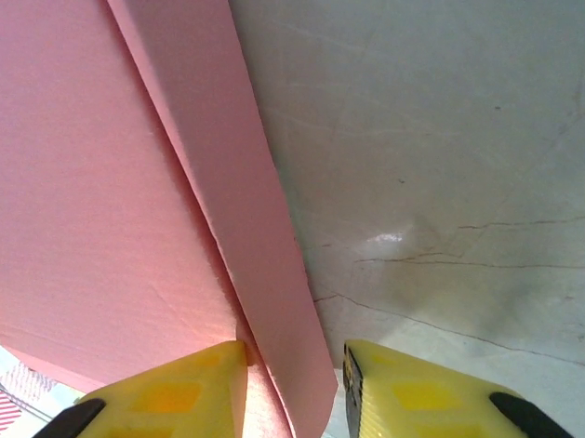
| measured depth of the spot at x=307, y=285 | 10.6 cm |
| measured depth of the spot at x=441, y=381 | 6.9 cm |
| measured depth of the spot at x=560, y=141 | 6.1 cm |
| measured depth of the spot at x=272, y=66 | 7.9 cm |
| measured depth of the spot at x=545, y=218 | 6.9 cm |
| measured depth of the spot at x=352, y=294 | 10.3 cm |
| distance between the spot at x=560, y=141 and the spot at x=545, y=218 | 1.5 cm |
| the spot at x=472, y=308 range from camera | 8.7 cm |
